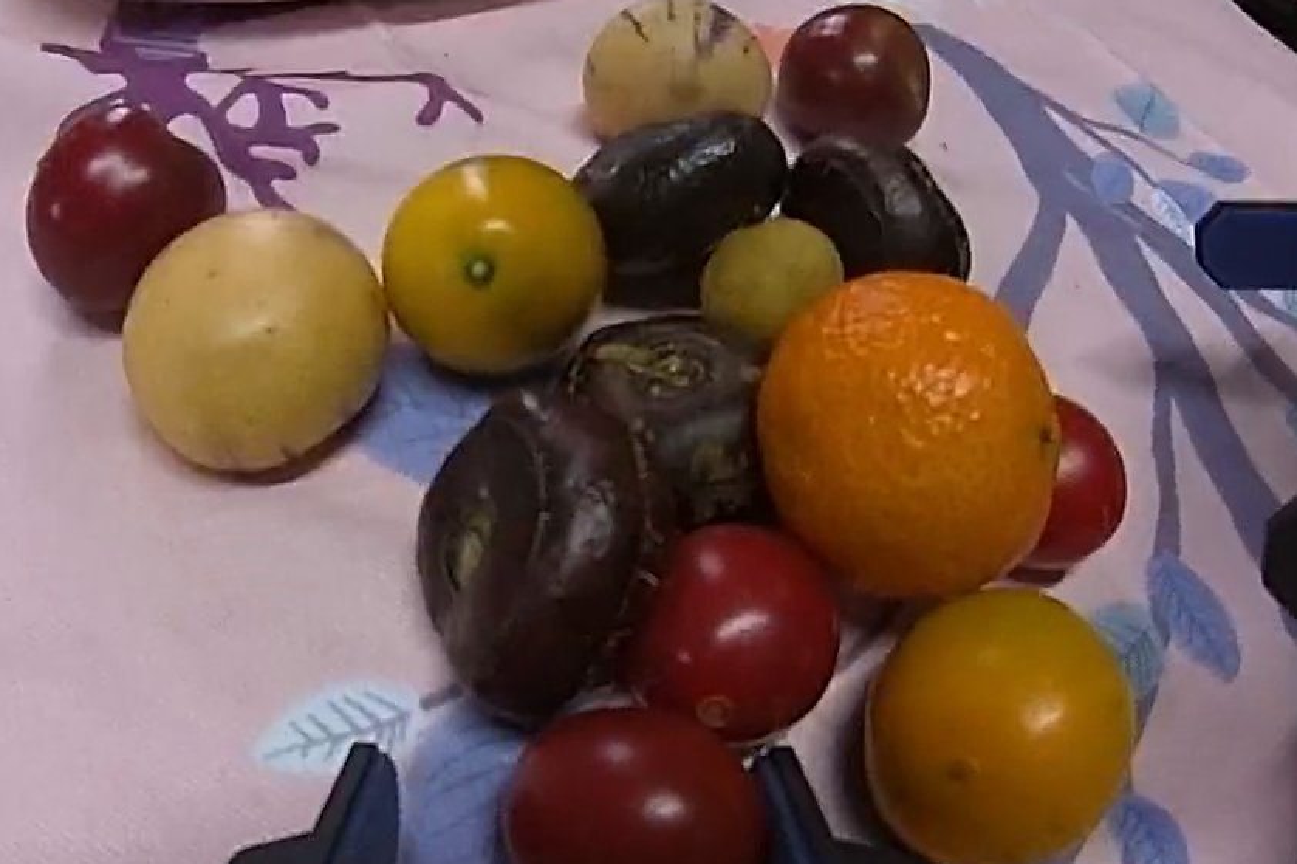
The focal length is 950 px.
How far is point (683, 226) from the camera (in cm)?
16.6
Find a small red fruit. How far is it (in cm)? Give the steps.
Location: (735, 641)
Opposite edges: (656, 590), (831, 674)
Span in pixels = √((831 - 656)² + (674 - 590)²) = 194 px
Physical span ≈ 2.6 cm
Depth = focal length · physical span / span in pixels = 950 · 2.6 / 194 = 12.7 cm
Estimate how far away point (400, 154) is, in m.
0.20
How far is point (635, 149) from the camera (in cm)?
16.8
